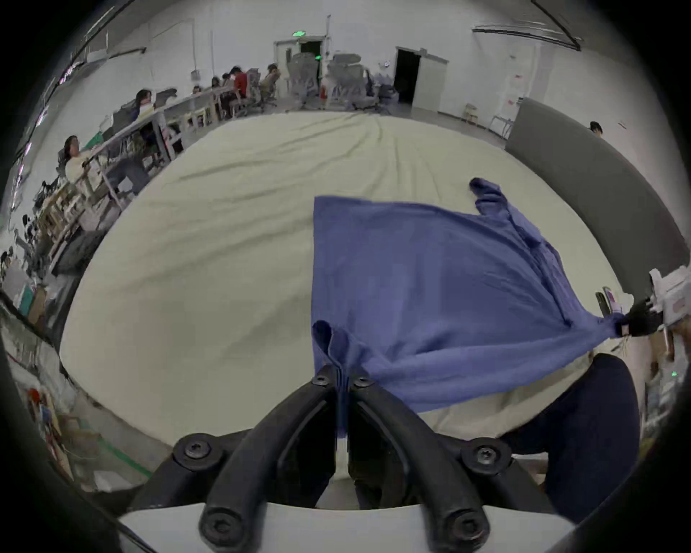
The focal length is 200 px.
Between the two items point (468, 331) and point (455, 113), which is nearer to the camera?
point (468, 331)

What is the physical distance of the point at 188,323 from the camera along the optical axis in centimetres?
21.1

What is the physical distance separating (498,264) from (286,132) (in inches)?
31.66

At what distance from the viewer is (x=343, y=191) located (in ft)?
1.28

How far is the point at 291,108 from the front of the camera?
9.872 feet

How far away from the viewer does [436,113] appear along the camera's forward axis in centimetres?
486.3

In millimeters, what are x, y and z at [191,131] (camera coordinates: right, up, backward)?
(-3429, 3271, -2911)

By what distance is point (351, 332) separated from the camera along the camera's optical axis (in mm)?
219

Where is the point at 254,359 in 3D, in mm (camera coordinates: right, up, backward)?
(-100, -90, -200)

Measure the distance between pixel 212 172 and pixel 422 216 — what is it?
544mm

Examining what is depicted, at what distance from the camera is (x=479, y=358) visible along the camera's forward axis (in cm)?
20.1

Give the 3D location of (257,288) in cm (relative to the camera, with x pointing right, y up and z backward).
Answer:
(-11.3, -1.4, -24.8)

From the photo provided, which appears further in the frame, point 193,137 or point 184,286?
point 193,137

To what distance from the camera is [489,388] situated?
5.48 inches

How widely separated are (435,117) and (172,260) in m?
6.55

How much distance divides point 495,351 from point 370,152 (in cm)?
58.3

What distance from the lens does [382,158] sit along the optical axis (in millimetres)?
508

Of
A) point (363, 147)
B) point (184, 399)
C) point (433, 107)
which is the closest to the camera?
point (184, 399)

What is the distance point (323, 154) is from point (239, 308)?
1.544 ft

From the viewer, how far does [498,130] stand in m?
4.76

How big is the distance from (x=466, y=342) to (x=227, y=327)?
0.29 m

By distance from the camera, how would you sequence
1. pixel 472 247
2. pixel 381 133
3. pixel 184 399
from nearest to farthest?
pixel 184 399
pixel 472 247
pixel 381 133

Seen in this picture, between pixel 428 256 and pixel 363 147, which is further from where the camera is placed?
pixel 363 147
